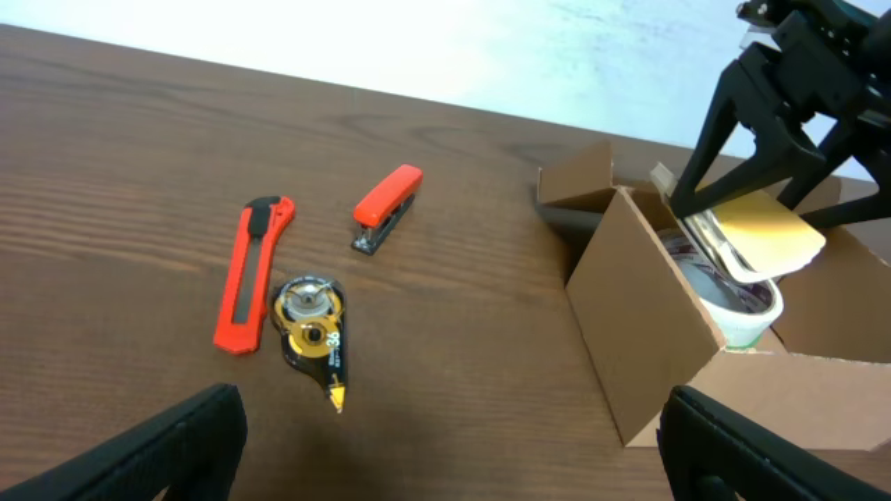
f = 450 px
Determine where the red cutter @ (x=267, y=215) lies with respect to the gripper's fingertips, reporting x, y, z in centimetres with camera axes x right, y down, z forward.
(-13.6, -6.2, 24.7)
